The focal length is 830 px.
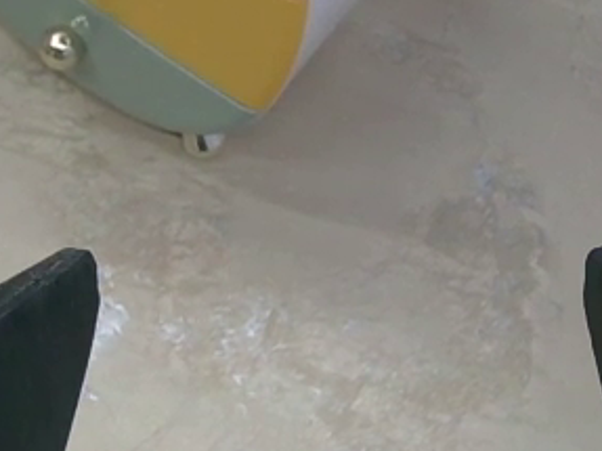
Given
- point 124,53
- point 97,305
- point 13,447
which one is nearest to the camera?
point 13,447

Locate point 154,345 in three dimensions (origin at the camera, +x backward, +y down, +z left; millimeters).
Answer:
(-437, 61, 76)

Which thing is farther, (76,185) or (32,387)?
(76,185)

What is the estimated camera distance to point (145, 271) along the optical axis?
0.452m

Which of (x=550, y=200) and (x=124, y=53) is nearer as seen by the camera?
(x=124, y=53)

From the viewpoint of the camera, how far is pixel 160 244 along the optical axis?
1.512ft

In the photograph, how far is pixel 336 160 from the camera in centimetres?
51.1

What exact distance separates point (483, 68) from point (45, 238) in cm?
31.6

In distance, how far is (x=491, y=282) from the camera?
499mm

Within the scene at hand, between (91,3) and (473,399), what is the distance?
0.960ft

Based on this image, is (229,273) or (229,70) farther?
(229,273)

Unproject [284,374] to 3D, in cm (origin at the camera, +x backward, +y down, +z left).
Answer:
(-44.6, 7.9, 0.9)

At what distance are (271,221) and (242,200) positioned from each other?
0.021 meters

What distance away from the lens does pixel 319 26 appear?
0.365 metres

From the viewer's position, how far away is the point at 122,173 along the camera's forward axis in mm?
474

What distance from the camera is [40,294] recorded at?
126 mm

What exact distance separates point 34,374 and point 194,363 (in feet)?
1.043

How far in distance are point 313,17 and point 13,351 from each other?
0.849 ft

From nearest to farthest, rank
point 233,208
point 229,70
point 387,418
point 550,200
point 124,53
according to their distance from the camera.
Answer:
point 229,70 → point 124,53 → point 387,418 → point 233,208 → point 550,200

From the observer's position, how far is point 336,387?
1.475 ft

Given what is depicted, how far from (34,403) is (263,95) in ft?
0.908

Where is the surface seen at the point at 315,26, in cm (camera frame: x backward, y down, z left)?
(-35.6, -8.7, -0.6)

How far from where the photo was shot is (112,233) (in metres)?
0.458
